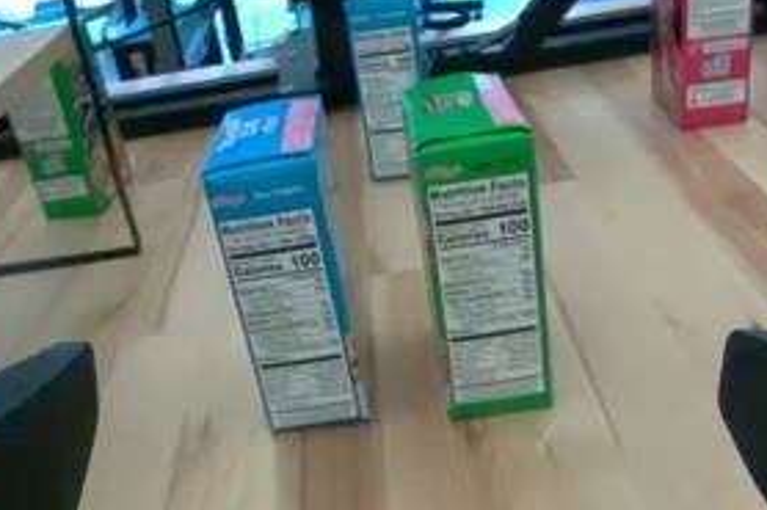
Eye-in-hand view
longest dimension the green box at (470, 141)
Roughly 0.141 meters at its longest.

For a 0.03 meters opening, is the green box at (470, 141) narrow enough? Reply YES or NO.
NO

The blue box at (269, 164) less wide than 0.028 meters? Reply YES or NO.
NO

